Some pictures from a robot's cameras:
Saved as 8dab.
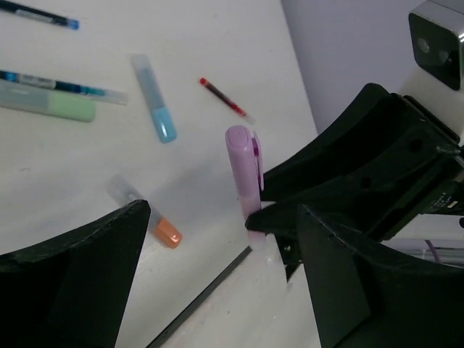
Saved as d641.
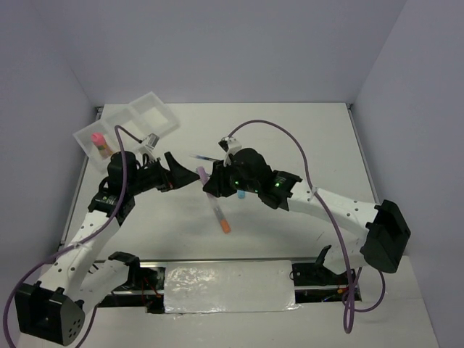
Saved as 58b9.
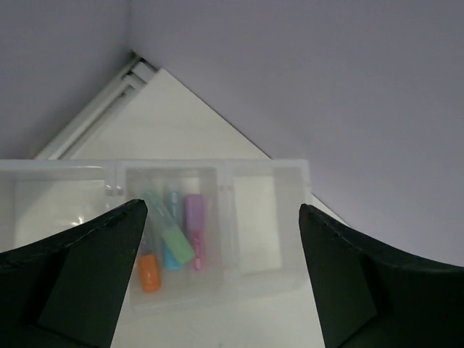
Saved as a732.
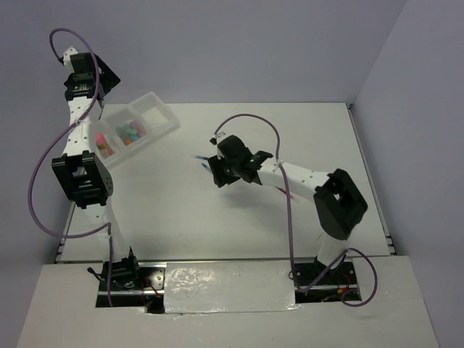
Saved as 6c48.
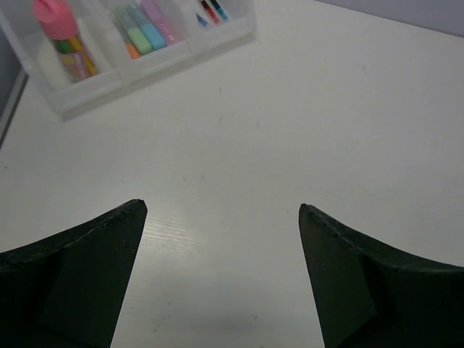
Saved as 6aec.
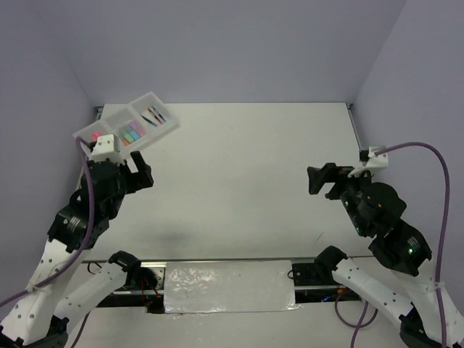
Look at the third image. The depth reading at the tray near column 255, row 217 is 42.3 cm.
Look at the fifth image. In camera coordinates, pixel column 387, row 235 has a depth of 46.0 cm.
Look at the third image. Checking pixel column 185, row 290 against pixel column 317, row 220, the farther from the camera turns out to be pixel column 185, row 290.
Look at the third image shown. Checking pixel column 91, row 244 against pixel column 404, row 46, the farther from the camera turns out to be pixel column 404, row 46.
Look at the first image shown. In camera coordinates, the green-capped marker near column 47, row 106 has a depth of 27.6 cm.
